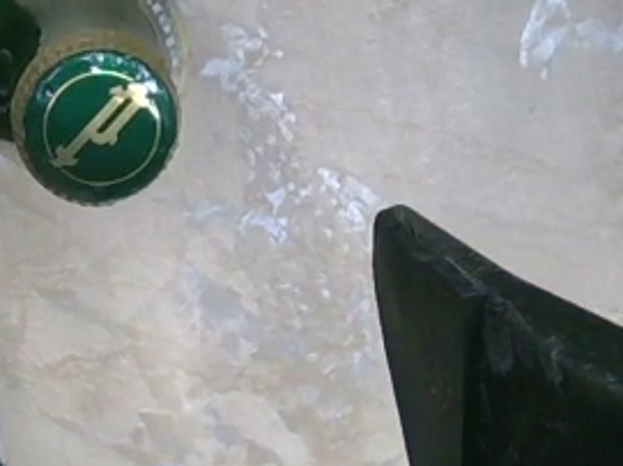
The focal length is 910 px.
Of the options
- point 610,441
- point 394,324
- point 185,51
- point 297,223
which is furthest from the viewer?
point 297,223

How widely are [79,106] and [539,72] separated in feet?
0.883

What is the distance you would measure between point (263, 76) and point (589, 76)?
0.136 meters

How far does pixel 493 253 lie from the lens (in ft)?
1.272

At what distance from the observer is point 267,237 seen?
356 millimetres

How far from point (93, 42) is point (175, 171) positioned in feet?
0.656

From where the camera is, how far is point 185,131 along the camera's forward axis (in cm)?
33.4

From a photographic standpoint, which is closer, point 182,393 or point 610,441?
point 610,441

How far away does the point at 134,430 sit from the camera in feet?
1.192

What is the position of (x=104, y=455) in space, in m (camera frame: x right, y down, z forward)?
(-0.083, 0.088, 0.363)

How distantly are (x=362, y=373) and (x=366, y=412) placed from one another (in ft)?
0.059

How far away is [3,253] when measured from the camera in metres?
0.328

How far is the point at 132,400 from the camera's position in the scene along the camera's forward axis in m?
0.359

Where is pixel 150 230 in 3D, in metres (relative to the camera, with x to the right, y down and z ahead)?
(-0.061, -0.001, 0.342)

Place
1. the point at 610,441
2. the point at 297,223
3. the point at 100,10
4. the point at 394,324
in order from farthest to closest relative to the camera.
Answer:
the point at 297,223 → the point at 100,10 → the point at 394,324 → the point at 610,441

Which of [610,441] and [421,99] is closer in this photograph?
[610,441]

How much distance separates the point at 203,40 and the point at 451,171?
114mm

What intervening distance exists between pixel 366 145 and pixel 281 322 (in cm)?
7.8

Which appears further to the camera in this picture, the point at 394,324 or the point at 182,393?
the point at 182,393

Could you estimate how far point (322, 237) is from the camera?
1.191ft

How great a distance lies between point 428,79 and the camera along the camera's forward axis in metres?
0.357

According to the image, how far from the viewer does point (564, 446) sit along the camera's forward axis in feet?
0.271

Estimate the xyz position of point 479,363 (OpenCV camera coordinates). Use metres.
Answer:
(0.018, 0.014, 0.103)
